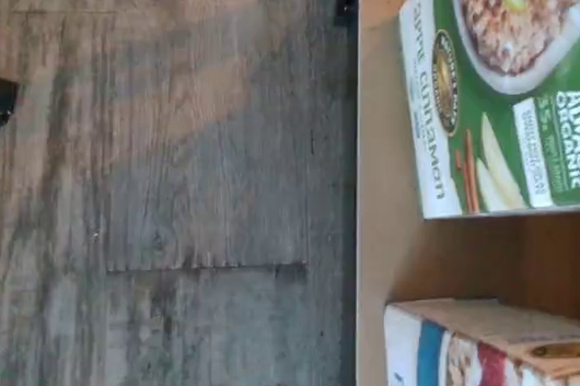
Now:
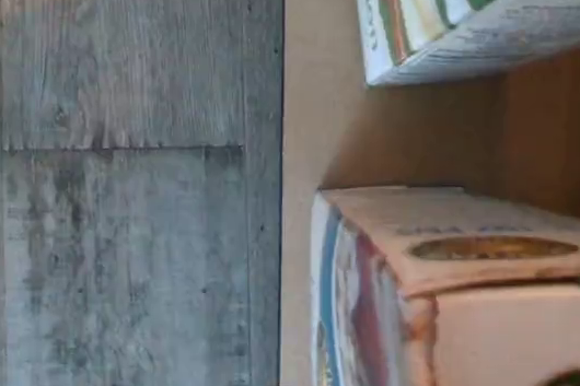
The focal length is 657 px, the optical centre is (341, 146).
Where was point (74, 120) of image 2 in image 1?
[169, 245]
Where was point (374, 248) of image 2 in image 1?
[503, 352]
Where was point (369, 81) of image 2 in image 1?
[426, 216]
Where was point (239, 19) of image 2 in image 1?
[303, 160]
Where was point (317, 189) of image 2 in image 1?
[387, 303]
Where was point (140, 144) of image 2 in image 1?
[222, 264]
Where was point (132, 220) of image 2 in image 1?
[214, 329]
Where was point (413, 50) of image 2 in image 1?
[489, 211]
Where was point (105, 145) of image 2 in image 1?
[194, 266]
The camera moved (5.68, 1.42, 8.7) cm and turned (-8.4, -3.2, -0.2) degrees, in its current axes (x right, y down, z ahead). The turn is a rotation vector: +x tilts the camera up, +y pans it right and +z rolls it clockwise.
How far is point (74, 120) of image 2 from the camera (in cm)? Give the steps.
Same point in image 1: (169, 245)
Lens distortion: small
Corrected for the turn = (169, 245) rotated by (8.4, 3.2, 0.2) degrees = (209, 147)
Parallax in x = 209 - 74 = 135 px
Pixels from centre = 209 - 341 = -132 px
Depth = (focal length × move right - pixels from centre × move ahead) / parallax = (657 × 5.68 - (-132) × 8.7) / 135 = (3731.76 - (-1148.4)) / 135 = 4880.16 / 135 = 36.1 cm
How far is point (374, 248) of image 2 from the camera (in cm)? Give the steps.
Same point in image 1: (503, 352)
Lens distortion: small
Corrected for the turn = (503, 352) rotated by (8.4, 3.2, 0.2) degrees = (536, 253)
Parallax in x = 536 - 374 = 162 px
Pixels from centre = 536 - 341 = 195 px
Depth = (focal length × move right - pixels from centre × move ahead) / parallax = (657 × 5.68 - 195 × 8.7) / 162 = (3731.76 - 1696.5) / 162 = 2035.26 / 162 = 12.6 cm
